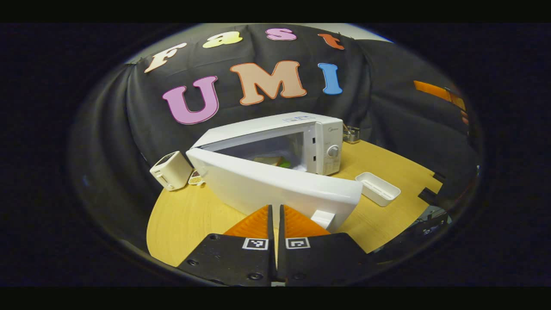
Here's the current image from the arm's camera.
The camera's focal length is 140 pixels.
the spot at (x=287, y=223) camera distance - 10.6 centimeters
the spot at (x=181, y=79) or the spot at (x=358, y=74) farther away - the spot at (x=358, y=74)
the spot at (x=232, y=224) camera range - 32.0 centimeters
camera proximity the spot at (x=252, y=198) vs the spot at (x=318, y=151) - the spot at (x=252, y=198)
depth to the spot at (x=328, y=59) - 52.0 centimeters
